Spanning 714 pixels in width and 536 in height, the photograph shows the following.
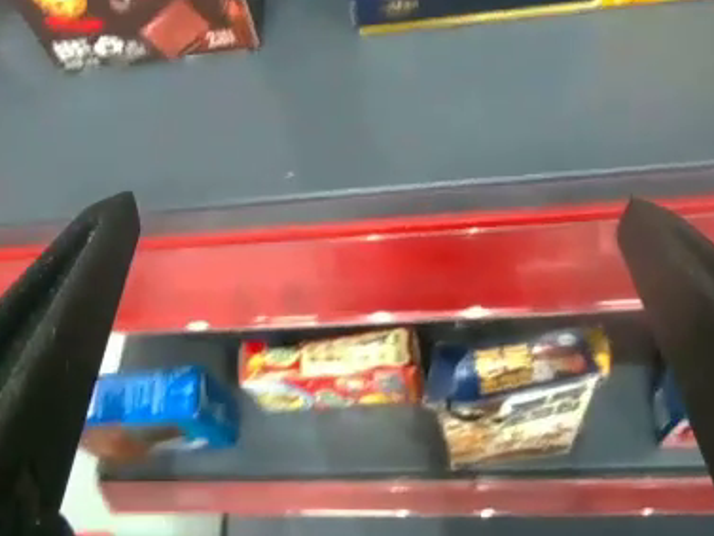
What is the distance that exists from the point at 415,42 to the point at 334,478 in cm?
41.7

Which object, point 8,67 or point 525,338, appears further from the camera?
point 525,338

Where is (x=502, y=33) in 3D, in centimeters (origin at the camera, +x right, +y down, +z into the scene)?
(5.4, -8.7, 22.9)

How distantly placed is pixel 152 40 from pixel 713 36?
0.671ft

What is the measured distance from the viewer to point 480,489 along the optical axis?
1.795 feet

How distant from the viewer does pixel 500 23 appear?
232mm

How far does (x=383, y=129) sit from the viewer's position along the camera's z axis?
0.703ft

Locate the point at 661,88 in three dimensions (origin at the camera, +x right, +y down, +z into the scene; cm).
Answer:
(10.1, -6.0, 20.8)

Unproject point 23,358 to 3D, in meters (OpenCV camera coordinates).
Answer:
(-0.045, 0.012, 0.080)

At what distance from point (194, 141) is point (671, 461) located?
489 millimetres

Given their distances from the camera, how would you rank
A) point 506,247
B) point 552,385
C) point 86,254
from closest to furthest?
point 86,254 → point 506,247 → point 552,385

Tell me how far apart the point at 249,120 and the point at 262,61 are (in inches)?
1.17

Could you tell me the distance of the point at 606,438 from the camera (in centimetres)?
54.0

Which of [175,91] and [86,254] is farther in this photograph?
[175,91]

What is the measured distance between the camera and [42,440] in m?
0.082

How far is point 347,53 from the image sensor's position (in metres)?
0.234

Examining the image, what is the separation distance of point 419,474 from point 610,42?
1.360ft

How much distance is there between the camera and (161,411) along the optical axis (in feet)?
1.626

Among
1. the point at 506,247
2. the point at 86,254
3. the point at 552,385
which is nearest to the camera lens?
the point at 86,254

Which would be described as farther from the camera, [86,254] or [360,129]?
[360,129]

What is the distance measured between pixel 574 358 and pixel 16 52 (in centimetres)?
37.0

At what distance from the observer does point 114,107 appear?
0.777ft

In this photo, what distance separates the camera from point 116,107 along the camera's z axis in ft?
0.777
